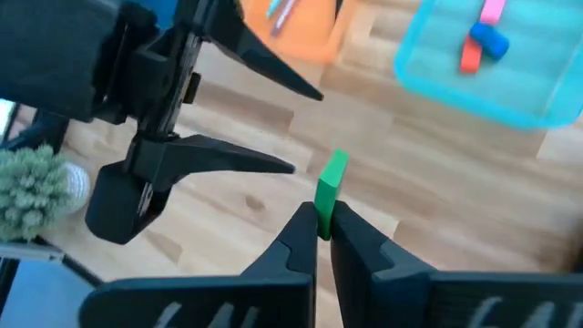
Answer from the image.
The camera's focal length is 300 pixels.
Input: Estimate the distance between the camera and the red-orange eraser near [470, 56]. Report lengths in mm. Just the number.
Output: 368
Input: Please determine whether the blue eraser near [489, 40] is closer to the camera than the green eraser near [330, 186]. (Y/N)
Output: N
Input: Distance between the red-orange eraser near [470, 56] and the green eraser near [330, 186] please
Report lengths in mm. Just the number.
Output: 371
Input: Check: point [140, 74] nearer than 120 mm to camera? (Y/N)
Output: N
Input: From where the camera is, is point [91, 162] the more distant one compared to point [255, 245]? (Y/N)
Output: Y
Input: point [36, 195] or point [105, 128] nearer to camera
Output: point [36, 195]
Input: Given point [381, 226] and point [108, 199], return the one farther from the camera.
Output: point [381, 226]
